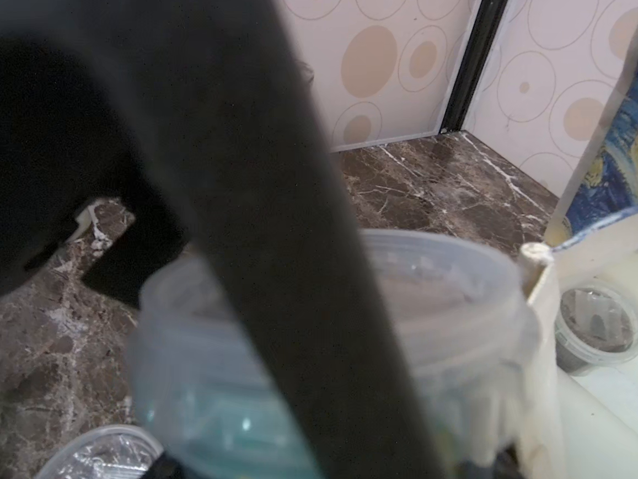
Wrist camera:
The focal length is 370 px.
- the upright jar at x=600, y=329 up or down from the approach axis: down
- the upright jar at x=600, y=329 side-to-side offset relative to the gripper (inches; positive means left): -8.8
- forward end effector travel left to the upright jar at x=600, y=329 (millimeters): 181
